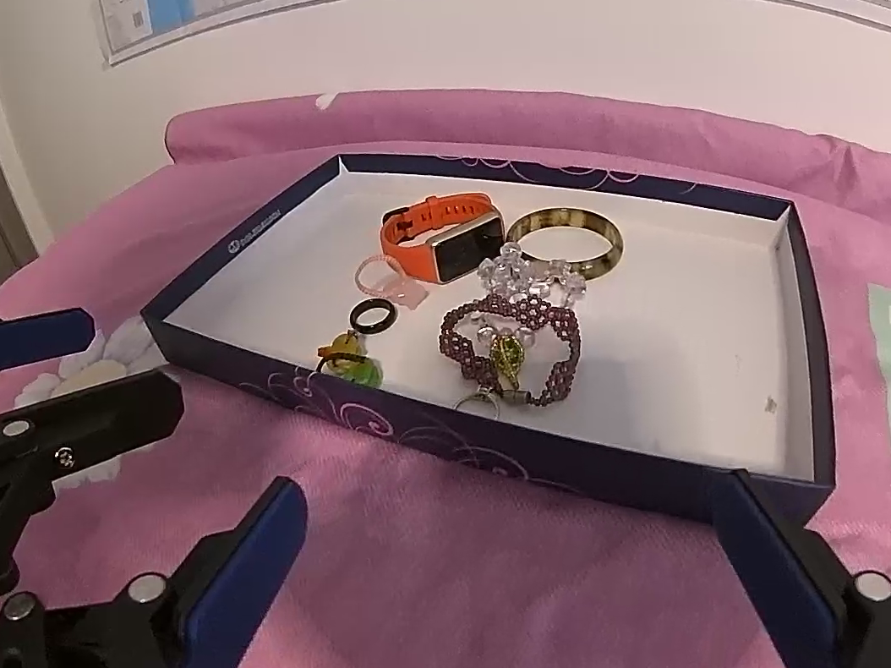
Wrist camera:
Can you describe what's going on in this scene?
A shallow box lid with dark outer sides and a white interior sits on a flowered fabric surface near a pale wall. Inside it are a smartwatch, a beaded bracelet, a bangle and several smaller pieces of jewellery. Parts of a robotic gripper reach in from the edges of the view.

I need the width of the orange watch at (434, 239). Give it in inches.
Close to 2.5in.

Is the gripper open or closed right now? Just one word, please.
Open

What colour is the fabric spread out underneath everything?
Pink with white flowers

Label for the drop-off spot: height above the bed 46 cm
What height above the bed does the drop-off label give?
The label gives a height of 46 cm above the bed.

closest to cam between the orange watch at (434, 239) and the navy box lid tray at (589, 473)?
It looks like the navy box lid tray is nearer.

